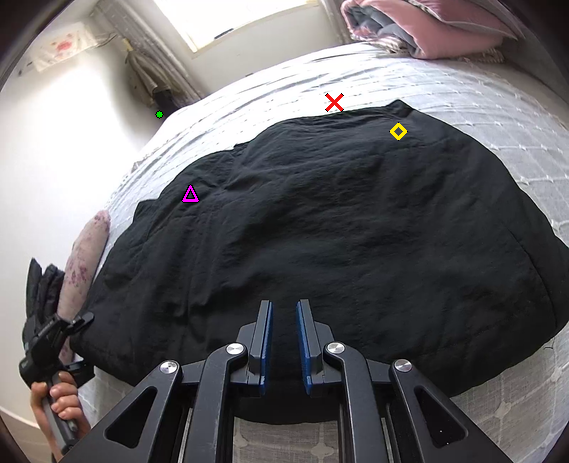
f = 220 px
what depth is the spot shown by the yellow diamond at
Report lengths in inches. It's about 8.0 in away.
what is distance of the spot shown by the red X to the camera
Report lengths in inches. Close to 14.5 in.
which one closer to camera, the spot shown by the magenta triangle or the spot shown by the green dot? Closer: the spot shown by the magenta triangle
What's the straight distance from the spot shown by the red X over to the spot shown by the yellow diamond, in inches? Close to 9.2 in.
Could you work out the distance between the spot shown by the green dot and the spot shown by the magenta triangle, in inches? Close to 83.9 in.
